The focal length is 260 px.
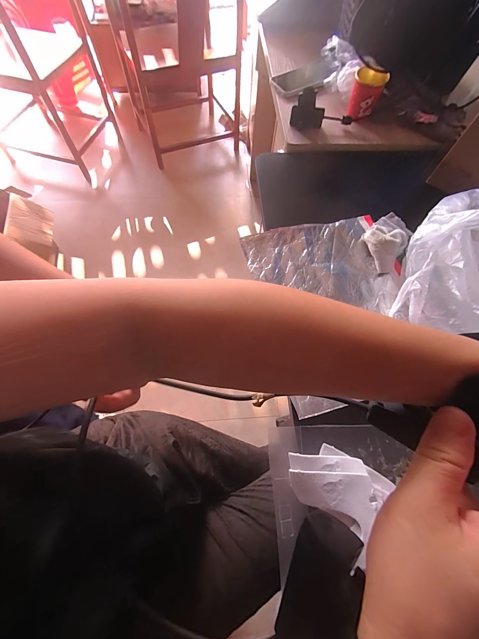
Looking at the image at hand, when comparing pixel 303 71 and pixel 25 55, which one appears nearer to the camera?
pixel 303 71

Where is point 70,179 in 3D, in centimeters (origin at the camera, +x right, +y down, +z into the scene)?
(-99.5, -82.2, 155.7)

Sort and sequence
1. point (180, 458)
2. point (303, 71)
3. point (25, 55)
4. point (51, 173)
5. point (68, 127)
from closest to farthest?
point (180, 458) < point (303, 71) < point (25, 55) < point (51, 173) < point (68, 127)

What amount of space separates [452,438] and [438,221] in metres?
0.37

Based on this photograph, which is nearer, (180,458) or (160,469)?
(160,469)

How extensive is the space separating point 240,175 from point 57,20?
133.4cm

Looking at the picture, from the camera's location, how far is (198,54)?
4.210 ft

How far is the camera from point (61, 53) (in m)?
1.67

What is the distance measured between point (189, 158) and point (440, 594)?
192.6 centimetres

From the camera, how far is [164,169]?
5.227ft

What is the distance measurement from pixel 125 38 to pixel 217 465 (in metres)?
2.06

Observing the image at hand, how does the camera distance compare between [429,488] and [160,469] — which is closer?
[429,488]

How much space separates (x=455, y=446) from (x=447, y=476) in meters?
0.01

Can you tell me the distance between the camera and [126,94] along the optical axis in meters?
1.77

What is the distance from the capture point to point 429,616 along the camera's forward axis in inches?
3.86

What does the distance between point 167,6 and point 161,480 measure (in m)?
2.43

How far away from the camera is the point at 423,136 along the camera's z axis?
57.2 centimetres

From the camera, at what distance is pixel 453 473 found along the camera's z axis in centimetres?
12.0

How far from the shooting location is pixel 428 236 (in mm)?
384

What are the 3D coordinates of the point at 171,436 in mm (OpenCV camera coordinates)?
(-111, 190, 431)

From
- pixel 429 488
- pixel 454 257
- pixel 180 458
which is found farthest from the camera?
pixel 180 458

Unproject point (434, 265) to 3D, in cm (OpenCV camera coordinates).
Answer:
(28.6, -7.9, 38.7)

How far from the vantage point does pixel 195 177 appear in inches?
64.28
